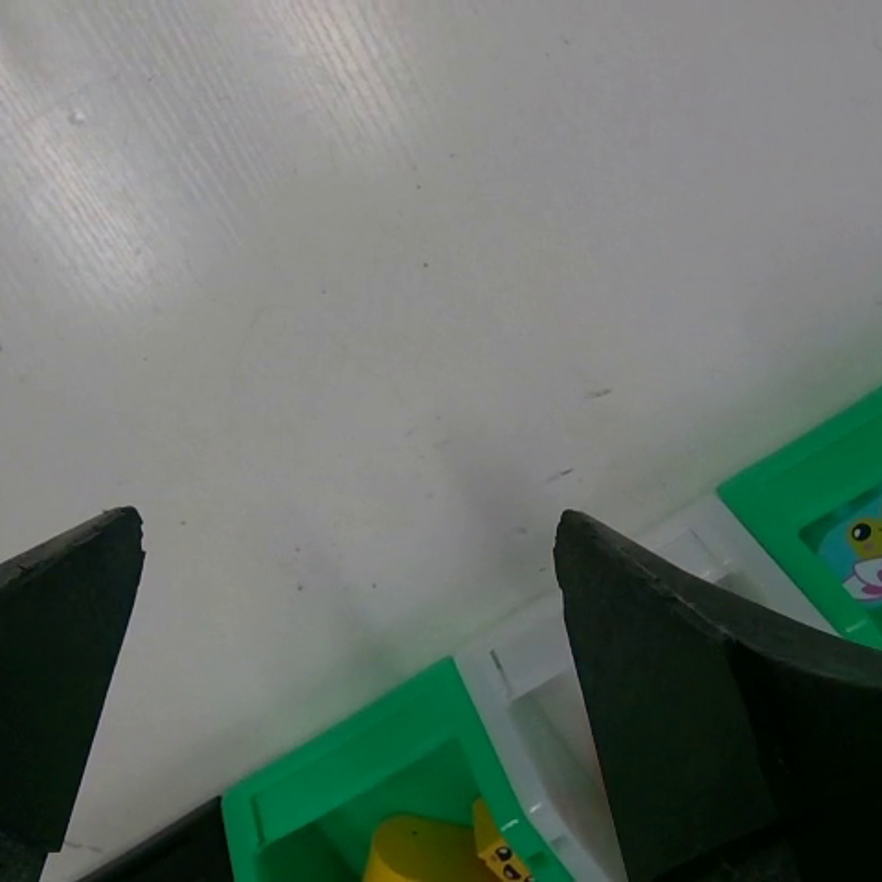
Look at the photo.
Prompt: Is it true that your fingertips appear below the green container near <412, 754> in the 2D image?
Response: no

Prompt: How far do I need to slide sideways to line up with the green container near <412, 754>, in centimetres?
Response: 2.1 right

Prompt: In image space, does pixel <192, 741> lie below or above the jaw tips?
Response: below

